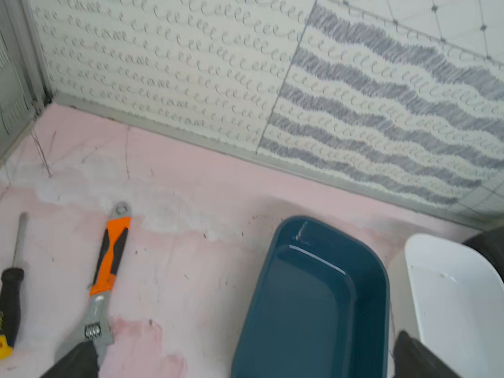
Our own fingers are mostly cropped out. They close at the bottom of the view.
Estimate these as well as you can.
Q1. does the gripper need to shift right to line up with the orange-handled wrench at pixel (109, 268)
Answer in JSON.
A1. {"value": false}

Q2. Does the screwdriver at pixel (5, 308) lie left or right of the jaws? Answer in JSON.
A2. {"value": "left"}

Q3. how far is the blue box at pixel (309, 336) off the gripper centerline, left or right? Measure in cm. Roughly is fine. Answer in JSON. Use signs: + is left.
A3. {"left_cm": -8}

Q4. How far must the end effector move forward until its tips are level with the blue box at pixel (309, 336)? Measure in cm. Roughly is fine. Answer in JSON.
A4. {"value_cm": 21}

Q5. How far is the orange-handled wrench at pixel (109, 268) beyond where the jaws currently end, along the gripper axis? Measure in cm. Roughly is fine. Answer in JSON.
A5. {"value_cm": 23}

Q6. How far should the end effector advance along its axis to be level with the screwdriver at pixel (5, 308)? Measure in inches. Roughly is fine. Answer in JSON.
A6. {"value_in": 7}

